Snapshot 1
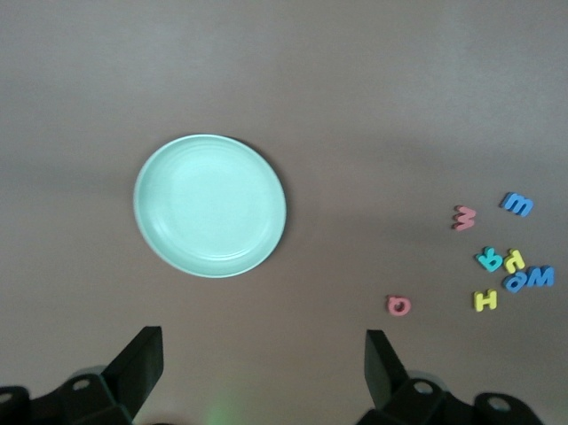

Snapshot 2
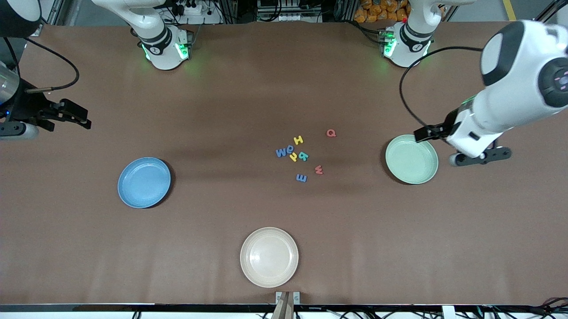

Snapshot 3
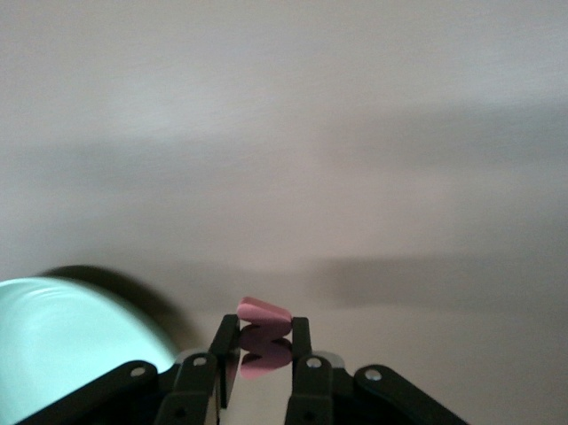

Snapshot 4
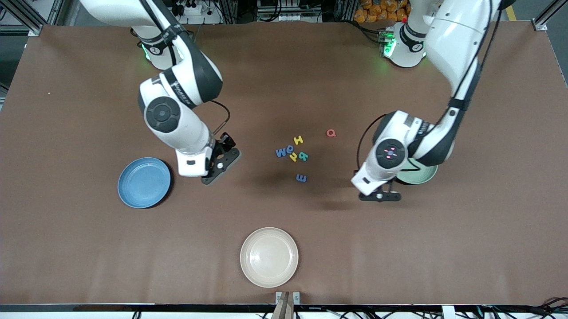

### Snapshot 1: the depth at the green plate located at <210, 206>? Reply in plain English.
The photo places the green plate located at <210, 206> at a depth of 475 mm.

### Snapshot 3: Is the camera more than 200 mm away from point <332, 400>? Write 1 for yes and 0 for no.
0

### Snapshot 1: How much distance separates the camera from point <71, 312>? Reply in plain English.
From the lens, point <71, 312> is about 542 mm away.

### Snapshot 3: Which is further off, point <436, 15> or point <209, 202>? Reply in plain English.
Of point <436, 15> and point <209, 202>, the one sitting further away is point <209, 202>.

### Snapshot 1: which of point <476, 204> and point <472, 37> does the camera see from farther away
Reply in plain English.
Measured from the camera, the farther of point <476, 204> and point <472, 37> is point <476, 204>.

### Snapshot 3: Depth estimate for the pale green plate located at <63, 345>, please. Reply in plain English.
The pale green plate located at <63, 345> appears at a camera distance of 265 mm.

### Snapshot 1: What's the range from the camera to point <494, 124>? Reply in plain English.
The distance from the camera to point <494, 124> is 441 mm.

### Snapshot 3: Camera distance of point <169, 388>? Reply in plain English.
Point <169, 388> sits 105 mm from the camera.

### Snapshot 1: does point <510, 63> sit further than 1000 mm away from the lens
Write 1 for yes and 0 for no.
0

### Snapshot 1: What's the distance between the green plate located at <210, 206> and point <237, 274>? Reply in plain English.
The 3D distance between the green plate located at <210, 206> and point <237, 274> comes to 105 mm.

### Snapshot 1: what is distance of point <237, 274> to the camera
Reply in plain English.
The camera is separated from point <237, 274> by 487 mm.

